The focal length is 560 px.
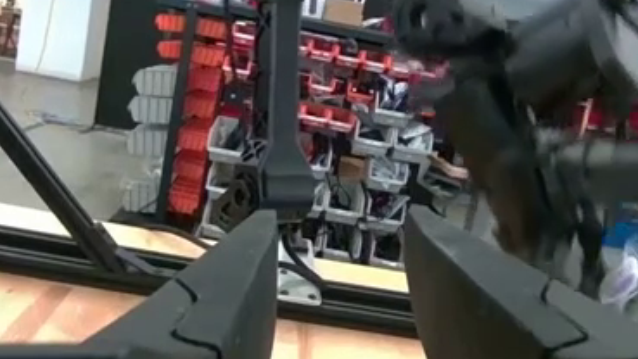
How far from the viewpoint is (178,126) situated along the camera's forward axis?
99.85 inches

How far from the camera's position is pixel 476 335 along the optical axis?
77mm

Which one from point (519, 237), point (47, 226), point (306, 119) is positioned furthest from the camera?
point (306, 119)

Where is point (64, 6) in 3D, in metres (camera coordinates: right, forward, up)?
(-2.322, 4.855, 1.583)

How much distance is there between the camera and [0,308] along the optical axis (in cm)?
50.7

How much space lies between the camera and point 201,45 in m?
2.438

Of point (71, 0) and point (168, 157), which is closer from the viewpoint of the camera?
point (168, 157)

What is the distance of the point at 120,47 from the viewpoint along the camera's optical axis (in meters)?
4.302

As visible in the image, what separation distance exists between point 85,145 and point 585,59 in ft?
14.060

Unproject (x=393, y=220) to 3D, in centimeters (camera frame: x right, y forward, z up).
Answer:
(29.9, 233.0, -16.2)

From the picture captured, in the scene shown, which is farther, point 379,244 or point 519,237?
point 379,244

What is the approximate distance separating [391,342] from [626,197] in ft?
1.032

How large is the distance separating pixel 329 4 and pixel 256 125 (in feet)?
5.732

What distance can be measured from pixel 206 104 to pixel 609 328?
2.487 m

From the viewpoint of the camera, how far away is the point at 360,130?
89.35 inches

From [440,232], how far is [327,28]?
2.117m

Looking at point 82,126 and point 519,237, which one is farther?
point 82,126

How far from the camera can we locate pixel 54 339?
0.480 m

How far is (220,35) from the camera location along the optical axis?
240.4cm

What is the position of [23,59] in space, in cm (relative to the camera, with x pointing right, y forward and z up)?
(-271.8, 489.5, 110.0)

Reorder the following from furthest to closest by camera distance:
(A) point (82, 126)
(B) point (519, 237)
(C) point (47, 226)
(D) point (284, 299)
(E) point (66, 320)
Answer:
(A) point (82, 126), (C) point (47, 226), (D) point (284, 299), (E) point (66, 320), (B) point (519, 237)

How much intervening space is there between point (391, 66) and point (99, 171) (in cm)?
226.8

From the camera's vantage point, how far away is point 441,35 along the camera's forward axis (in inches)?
15.35
